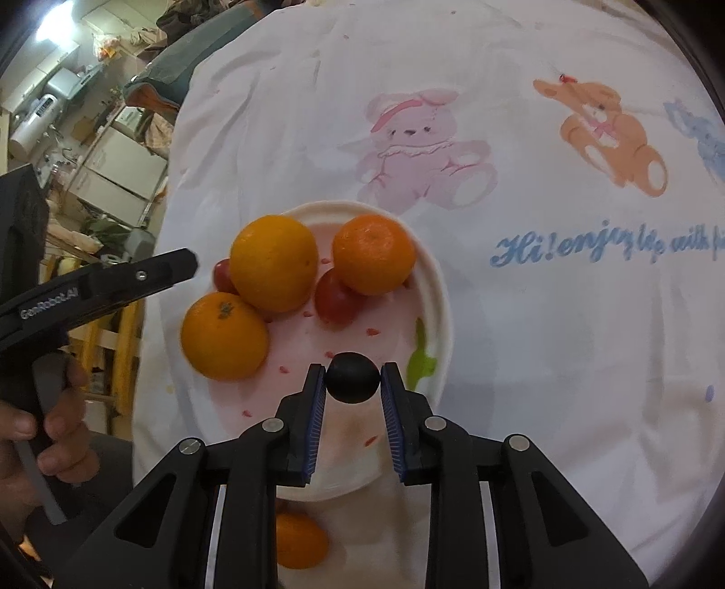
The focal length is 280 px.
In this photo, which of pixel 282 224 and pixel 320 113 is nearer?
pixel 282 224

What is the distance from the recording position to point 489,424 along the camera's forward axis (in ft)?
0.391

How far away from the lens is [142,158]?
172.3 cm

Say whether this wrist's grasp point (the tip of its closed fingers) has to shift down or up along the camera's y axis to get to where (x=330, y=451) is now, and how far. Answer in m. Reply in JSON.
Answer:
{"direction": "down", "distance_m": 0.052}

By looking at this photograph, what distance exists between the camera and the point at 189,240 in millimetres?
255

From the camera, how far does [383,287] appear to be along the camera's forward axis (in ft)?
0.464

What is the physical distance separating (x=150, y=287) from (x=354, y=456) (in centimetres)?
14.5

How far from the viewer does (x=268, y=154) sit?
0.834 ft

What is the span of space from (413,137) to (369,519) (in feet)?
0.883

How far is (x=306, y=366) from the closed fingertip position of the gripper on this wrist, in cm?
6.2

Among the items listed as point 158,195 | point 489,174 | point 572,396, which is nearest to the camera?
point 572,396

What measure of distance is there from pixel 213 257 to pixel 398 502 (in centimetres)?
25.1

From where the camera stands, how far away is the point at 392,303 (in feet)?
0.549

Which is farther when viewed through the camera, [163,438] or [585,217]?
[163,438]

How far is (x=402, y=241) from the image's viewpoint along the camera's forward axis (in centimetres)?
13.6

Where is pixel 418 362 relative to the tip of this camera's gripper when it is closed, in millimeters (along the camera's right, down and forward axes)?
(33, -5, 8)

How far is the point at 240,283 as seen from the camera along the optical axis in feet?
0.552

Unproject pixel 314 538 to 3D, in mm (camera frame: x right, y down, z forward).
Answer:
(-23, 146, 125)

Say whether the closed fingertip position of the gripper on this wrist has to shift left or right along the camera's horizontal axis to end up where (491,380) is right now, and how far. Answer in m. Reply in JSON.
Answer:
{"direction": "right", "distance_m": 0.070}

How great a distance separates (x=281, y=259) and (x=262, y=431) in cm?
10.9

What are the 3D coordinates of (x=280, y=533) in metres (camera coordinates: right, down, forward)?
(-0.044, 0.143, 0.125)

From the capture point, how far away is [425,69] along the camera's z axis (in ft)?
0.676

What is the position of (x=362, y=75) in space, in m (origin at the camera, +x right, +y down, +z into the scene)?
(0.012, -0.255, 0.239)

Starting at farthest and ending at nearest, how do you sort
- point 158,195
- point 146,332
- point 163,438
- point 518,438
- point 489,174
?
point 158,195, point 146,332, point 163,438, point 489,174, point 518,438

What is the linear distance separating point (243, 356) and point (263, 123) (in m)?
0.279

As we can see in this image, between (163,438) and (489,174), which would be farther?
(163,438)

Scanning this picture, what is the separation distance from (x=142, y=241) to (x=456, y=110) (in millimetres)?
1914
